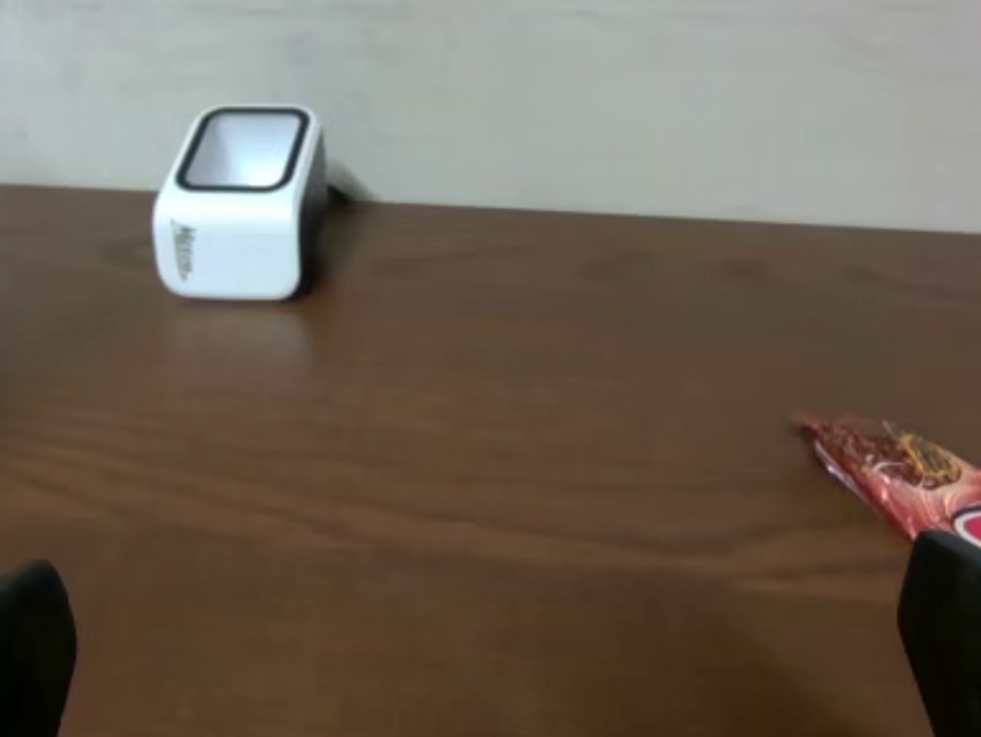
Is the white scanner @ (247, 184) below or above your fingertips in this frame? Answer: above
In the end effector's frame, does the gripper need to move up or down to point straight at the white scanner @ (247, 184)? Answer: down
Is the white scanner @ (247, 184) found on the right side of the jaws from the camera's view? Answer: no
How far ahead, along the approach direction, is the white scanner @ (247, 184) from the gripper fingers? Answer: 0.416 m
